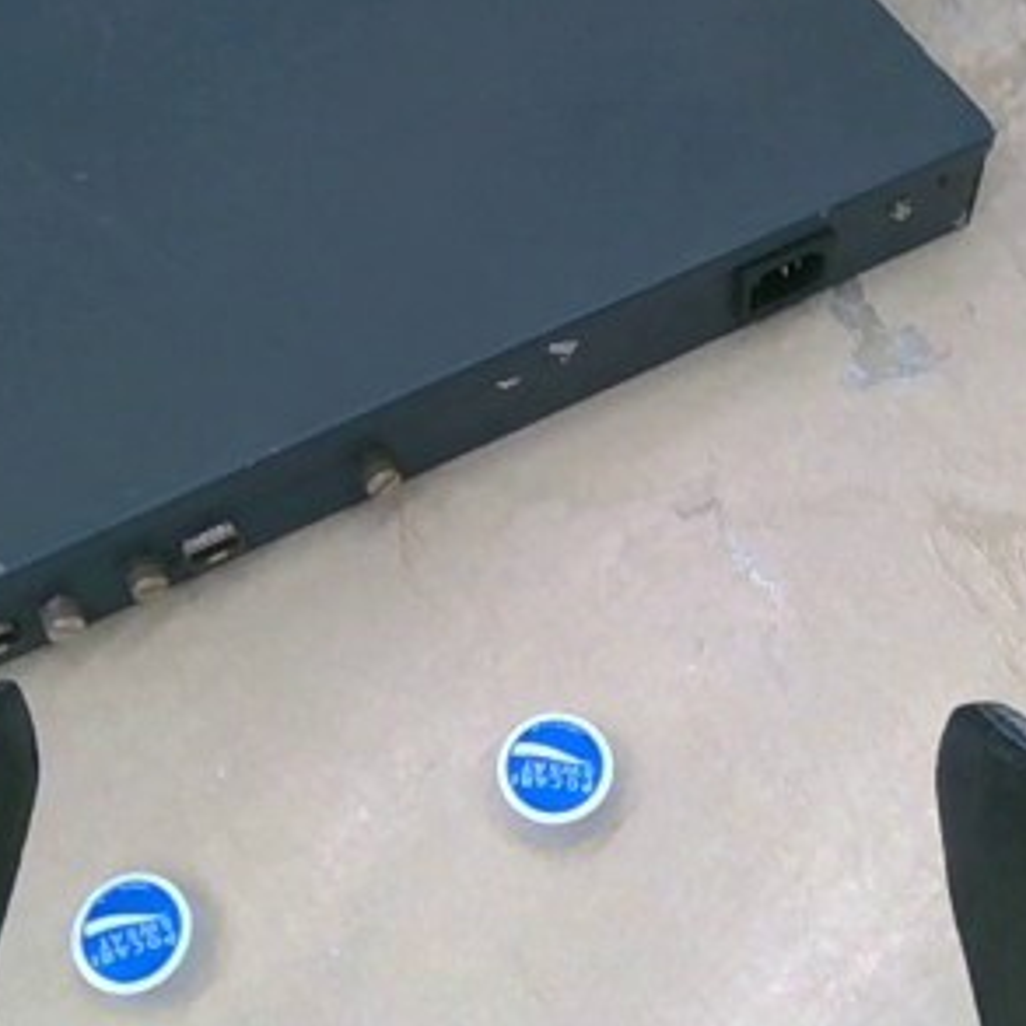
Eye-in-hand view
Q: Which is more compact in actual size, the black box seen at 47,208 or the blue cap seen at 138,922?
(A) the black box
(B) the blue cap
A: (B)
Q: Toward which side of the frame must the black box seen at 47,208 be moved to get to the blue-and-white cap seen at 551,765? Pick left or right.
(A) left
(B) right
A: (B)
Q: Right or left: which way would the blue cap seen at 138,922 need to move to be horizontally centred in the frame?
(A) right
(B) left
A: (A)
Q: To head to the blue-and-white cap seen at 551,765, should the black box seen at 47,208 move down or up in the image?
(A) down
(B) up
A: (A)
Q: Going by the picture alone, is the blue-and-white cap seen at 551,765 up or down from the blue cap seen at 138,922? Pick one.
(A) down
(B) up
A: (B)
